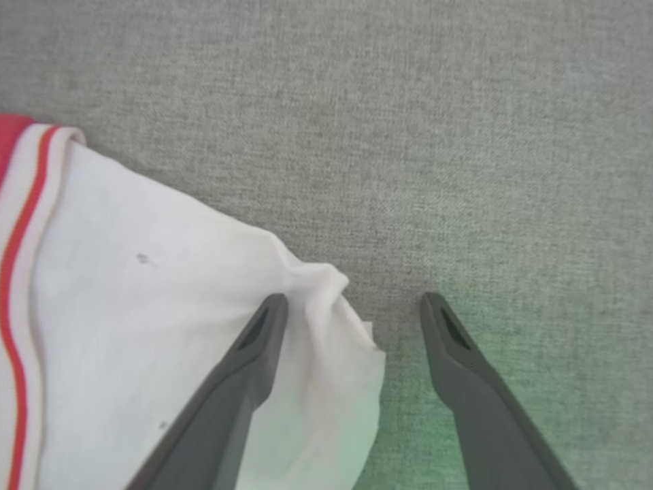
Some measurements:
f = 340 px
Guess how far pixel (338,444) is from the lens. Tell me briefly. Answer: Estimated at 9.1 centimetres.
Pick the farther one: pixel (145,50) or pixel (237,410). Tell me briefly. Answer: Pixel (145,50) is more distant.
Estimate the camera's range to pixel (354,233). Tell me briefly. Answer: 10.0 centimetres or so.
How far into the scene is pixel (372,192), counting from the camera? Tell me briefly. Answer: Around 10.2 centimetres.
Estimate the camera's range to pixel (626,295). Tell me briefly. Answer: Depth: 9.7 centimetres.
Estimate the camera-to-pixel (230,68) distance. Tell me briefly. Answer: I'd say 10.8 centimetres.
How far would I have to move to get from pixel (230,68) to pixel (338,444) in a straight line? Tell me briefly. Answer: approx 11.7 centimetres
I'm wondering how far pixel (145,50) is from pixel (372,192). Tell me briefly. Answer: Around 8.7 centimetres, point to point.
